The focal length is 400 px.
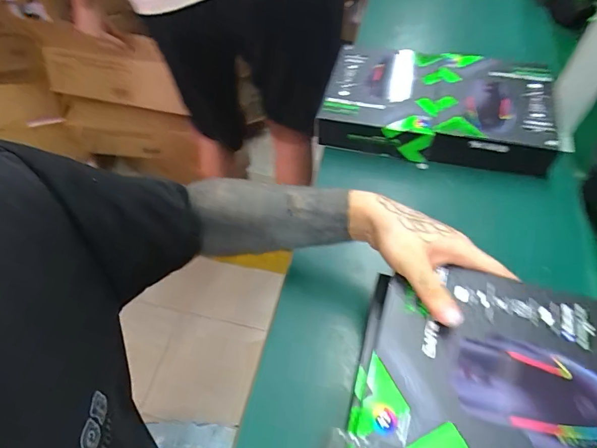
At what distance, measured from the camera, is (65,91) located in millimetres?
1106

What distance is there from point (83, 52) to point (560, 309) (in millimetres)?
1183

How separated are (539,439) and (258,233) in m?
0.285

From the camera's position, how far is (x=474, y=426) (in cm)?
28.0

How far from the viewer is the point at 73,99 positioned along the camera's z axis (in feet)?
3.643

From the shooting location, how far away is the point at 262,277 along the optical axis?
1.267m

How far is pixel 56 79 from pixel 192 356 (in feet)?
2.811

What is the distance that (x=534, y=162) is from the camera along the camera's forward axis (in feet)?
1.673

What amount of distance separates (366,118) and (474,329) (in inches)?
12.66

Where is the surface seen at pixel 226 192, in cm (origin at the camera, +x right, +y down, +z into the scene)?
(-7.4, -3.2, 40.9)

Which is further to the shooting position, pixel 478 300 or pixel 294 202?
pixel 294 202

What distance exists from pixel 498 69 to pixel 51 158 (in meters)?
0.573

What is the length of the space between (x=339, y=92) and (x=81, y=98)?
868mm

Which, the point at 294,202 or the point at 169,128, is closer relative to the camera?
the point at 294,202

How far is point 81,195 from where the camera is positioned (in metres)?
0.285

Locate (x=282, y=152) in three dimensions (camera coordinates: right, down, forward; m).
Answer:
(-0.047, -0.206, 1.150)

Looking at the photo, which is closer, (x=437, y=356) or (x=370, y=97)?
(x=437, y=356)

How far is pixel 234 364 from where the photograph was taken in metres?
1.111

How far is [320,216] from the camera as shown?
38.6 centimetres

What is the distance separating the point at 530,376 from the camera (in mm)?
295

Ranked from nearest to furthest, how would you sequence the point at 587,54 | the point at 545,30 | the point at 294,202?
1. the point at 294,202
2. the point at 587,54
3. the point at 545,30

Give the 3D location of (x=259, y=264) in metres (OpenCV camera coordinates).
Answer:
(-0.123, 0.128, 1.274)

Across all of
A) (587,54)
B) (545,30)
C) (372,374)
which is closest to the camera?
(372,374)
